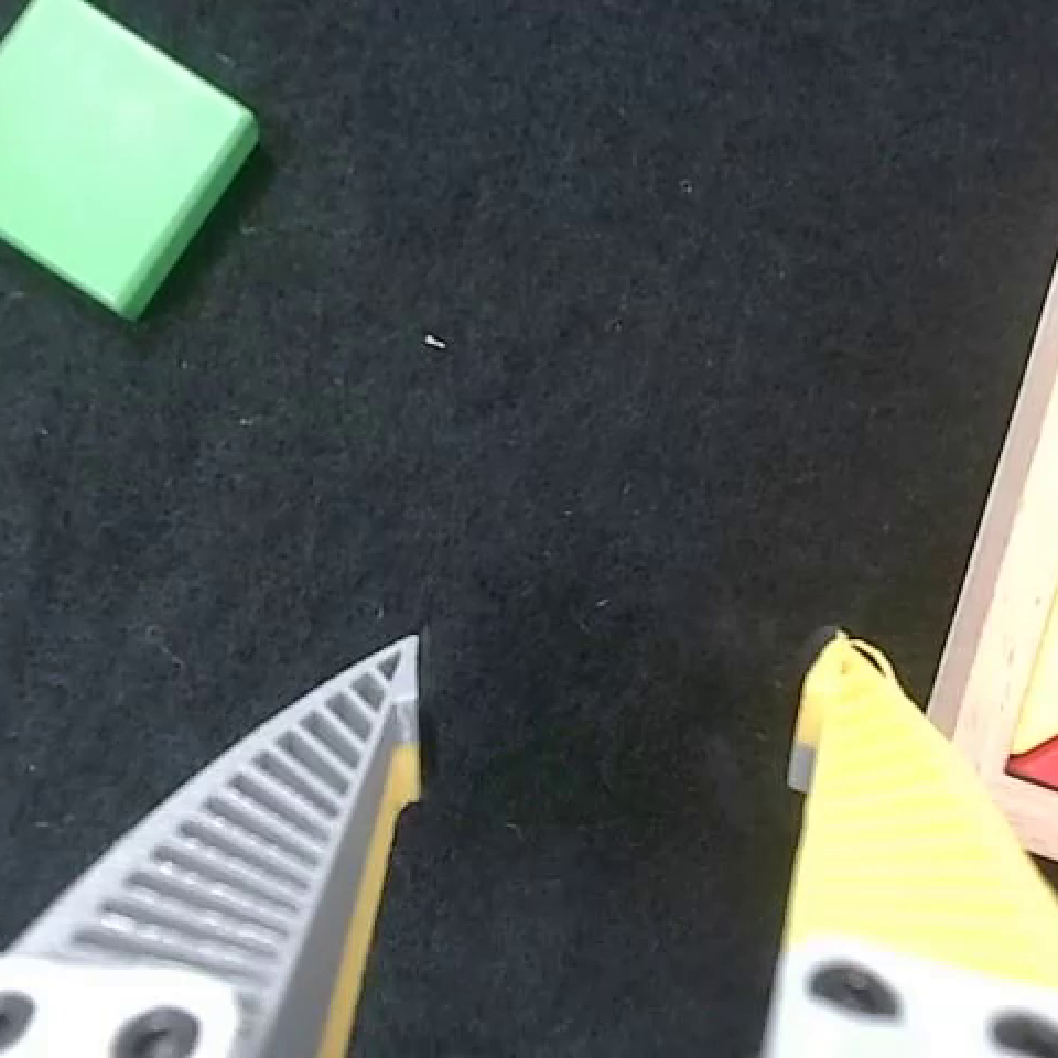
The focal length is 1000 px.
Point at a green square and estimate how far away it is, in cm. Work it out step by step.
Pixel: (84, 148)
Edge pixels: (22, 249), (155, 49)
Apparent size = √((155 − 22)² + (249 − 49)²) = 240 px
True size ≈ 3.5 cm
Distance from the camera = focal length × true size ÷ apparent size = 1000 × 3.5 ÷ 240 = 14.6 cm
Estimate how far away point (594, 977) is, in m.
0.155
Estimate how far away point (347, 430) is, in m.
0.156
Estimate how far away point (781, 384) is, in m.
0.162
